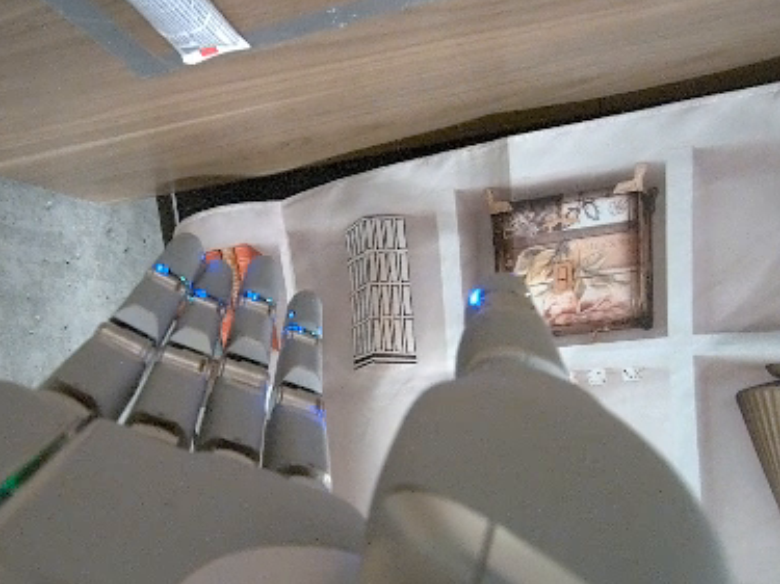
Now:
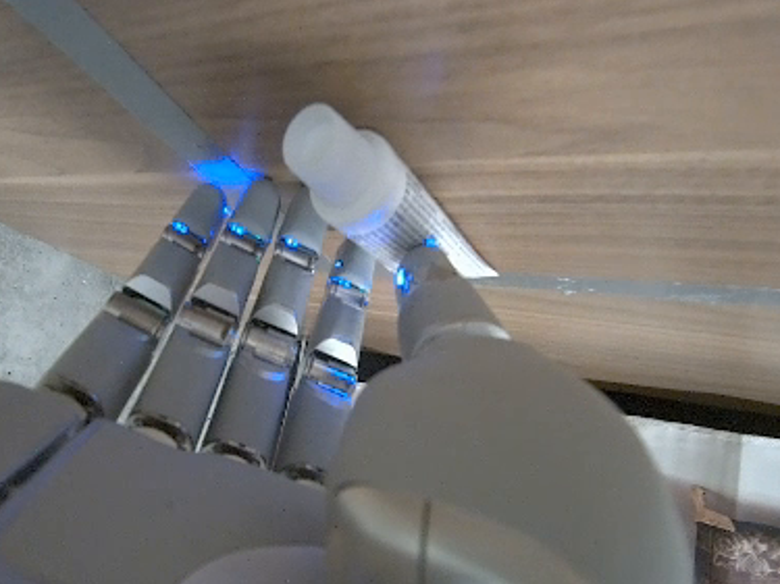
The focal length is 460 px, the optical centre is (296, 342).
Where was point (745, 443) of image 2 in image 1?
[510, 143]
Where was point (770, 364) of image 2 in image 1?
[499, 60]
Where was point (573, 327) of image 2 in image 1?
[365, 71]
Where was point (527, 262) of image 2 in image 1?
[297, 1]
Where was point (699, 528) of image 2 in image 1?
[494, 219]
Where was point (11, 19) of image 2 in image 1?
out of view
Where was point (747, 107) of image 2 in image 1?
out of view
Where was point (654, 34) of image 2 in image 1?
out of view
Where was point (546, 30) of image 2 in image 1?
out of view
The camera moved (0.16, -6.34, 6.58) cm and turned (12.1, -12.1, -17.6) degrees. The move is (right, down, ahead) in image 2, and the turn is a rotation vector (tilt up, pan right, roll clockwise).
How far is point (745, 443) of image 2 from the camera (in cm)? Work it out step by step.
In image 1: (510, 143)
Lens distortion: small, but non-square pixels can throw off triangulation
Depth by eye ≈ 30.0 cm
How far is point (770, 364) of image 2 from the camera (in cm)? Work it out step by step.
In image 1: (499, 60)
Lens distortion: small, but non-square pixels can throw off triangulation
Depth by eye ≈ 23.1 cm
